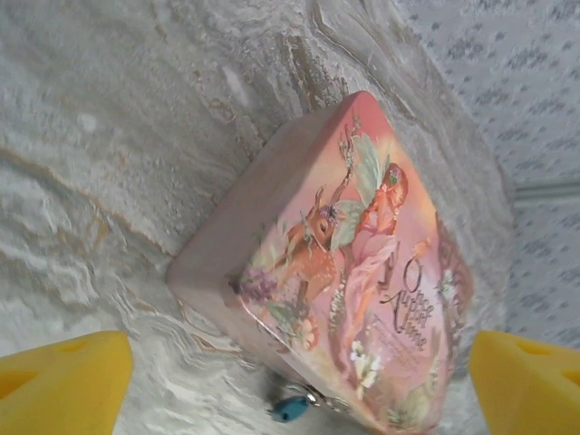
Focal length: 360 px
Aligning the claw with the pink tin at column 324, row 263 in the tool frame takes 15 millimeters to the right and 44 millimeters down.
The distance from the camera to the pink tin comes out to 212 millimeters.
